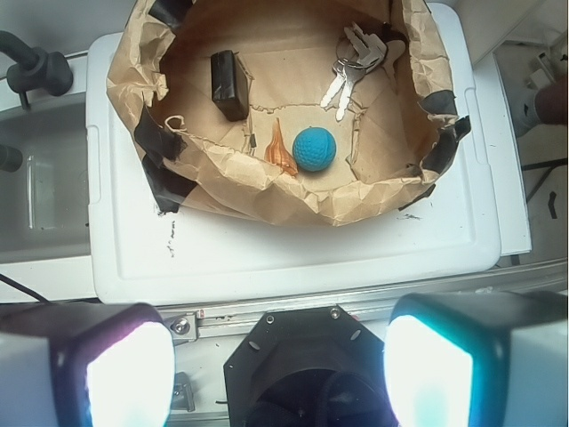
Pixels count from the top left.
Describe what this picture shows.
An open brown paper bag with black tape on it sits on a white plastic lid, holding a blue ball, a bunch of keys, a dark rectangular block and an orange-brown shell-like object, with a gripper's glowing fingers in the foreground.
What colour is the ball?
Blue
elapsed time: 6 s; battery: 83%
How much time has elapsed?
6 s
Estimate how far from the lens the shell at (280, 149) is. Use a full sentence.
The shell at (280, 149) sits 28.0 cm from the camera.
